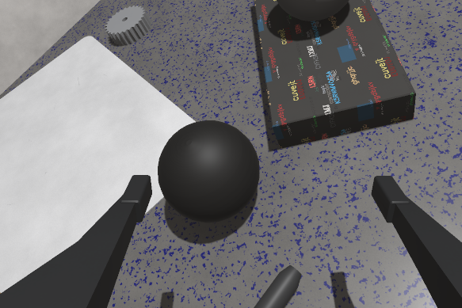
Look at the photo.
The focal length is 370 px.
how much distance between gripper fingers and the box at x=329, y=70
[1] 152 mm
[2] 350 mm
[3] 230 mm
Answer: [1]
how much distance between gripper fingers and the gear at x=128, y=25
[1] 207 mm
[2] 128 mm
[3] 336 mm
[4] 544 mm
Answer: [3]
how much distance between gripper fingers and the ball at x=208, y=171
[1] 15 mm
[2] 32 mm
[3] 7 mm
[4] 70 mm
Answer: [4]
